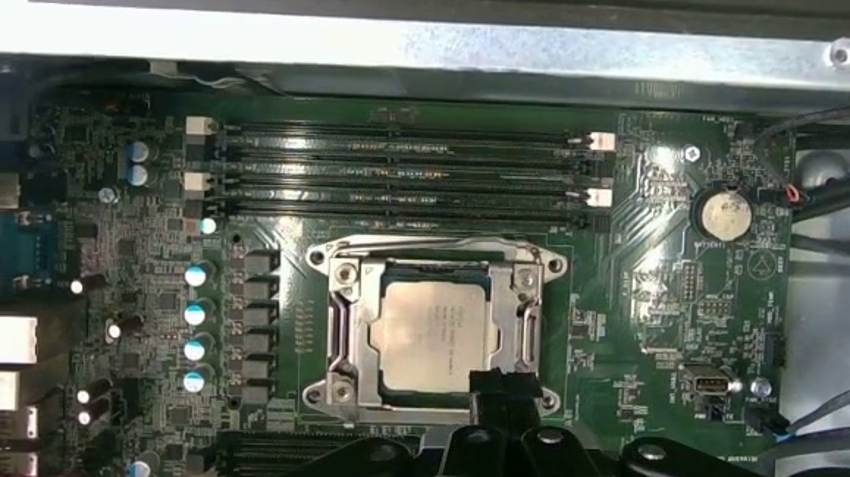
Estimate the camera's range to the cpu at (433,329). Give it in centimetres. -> 22.6 centimetres.
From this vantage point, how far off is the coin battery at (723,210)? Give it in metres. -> 0.230 metres.
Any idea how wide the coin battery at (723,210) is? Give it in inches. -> 0.9 inches.
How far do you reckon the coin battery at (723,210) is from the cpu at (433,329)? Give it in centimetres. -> 12.4 centimetres.
